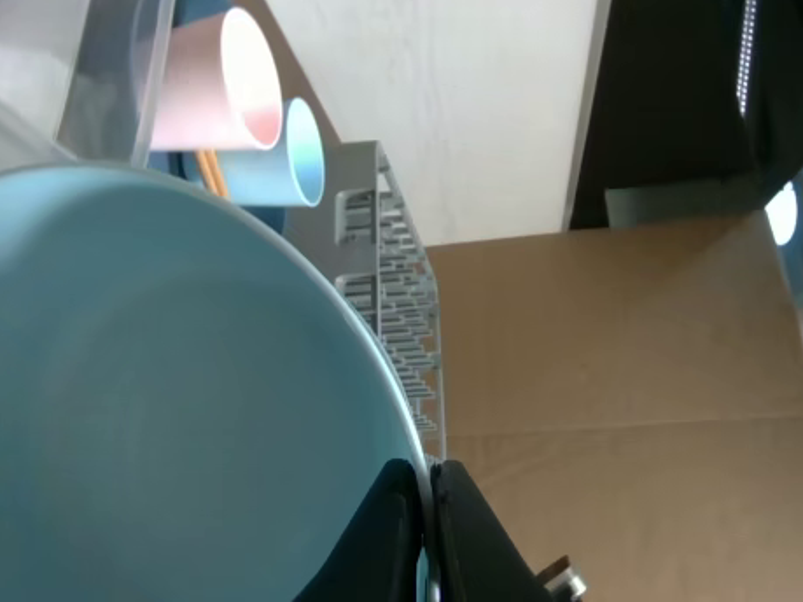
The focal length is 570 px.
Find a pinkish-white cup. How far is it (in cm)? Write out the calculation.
Position in the image: (221, 109)
Endpoints: (216, 14), (216, 149)
Span in pixels = 149 - 14 = 135 px
True span ~ 7.0 cm
Distance from the camera = focal length * true span / span in pixels = 570 * 7.0 / 135 = 29.6 cm
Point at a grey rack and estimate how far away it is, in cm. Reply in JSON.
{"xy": [356, 237], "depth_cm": 58.3}
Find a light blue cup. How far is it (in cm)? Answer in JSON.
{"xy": [275, 179], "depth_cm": 38.0}
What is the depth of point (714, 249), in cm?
112.1
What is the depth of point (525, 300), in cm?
116.9
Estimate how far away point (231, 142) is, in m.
0.317
